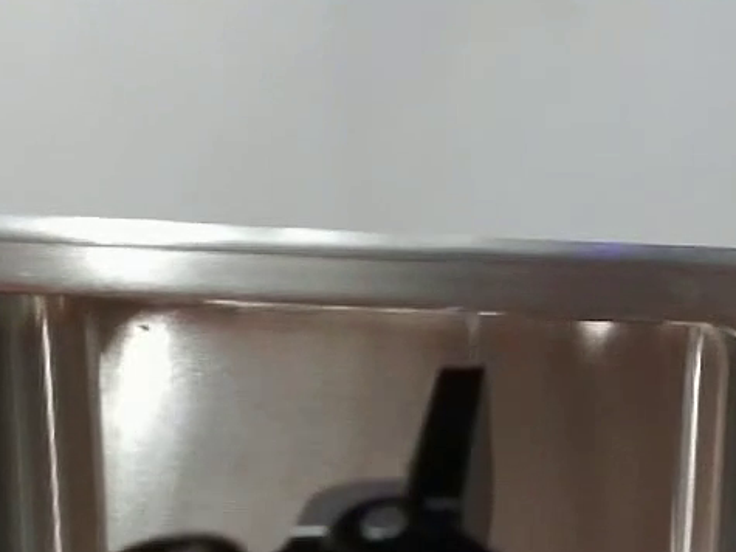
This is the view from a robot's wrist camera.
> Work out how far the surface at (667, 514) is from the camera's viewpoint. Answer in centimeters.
60.0 cm
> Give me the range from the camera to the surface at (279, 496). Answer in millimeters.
653 mm
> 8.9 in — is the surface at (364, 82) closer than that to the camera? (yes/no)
no
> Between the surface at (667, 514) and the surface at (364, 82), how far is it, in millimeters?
288 mm
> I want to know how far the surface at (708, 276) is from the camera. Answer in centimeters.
47.8 cm
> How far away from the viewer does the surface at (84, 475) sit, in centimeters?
66.4 cm
